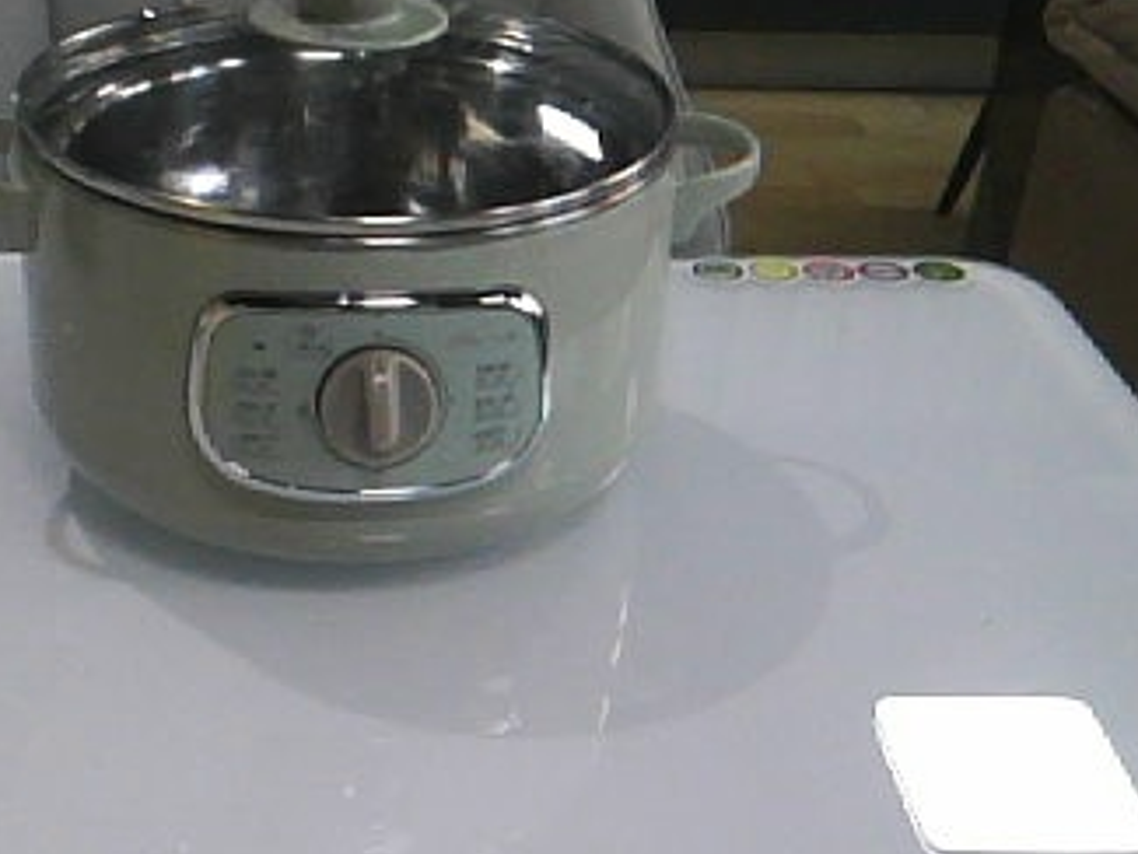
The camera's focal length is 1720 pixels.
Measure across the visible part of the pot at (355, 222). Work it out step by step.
Real size ~ 25.7 cm
Edges: (43, 411), (674, 100)
Apparent size = sqrt((674 - 43)**2 + (411 - 100)**2) = 703 px
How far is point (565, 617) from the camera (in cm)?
62.0
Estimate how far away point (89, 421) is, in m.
0.611
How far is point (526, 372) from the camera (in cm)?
57.4
